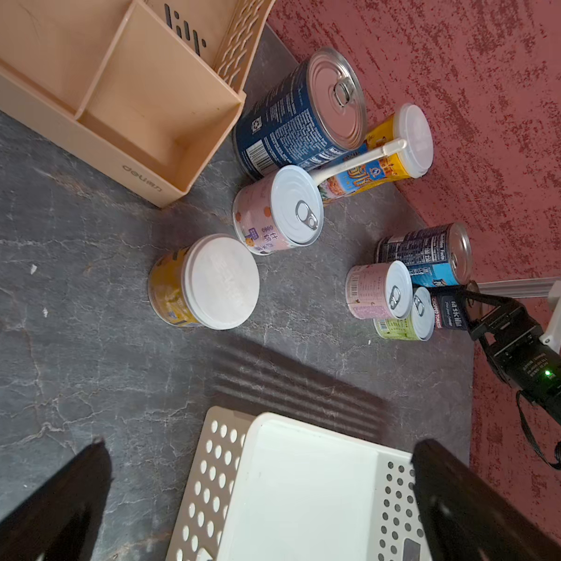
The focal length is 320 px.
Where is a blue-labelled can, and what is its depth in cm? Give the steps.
Position in the image: (303, 125)
Edge pixels: (274, 87), (331, 160)
Apparent span = √((331 − 274)² + (160 − 87)²) = 93 px
True span ≈ 8.4 cm
Distance = focal length × true span ÷ apparent span = 320 × 8.4 ÷ 93 = 28.9 cm
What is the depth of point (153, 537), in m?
0.252
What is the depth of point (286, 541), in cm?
34.0
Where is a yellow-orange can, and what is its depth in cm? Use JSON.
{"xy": [204, 279], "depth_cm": 22.0}
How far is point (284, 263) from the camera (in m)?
0.378
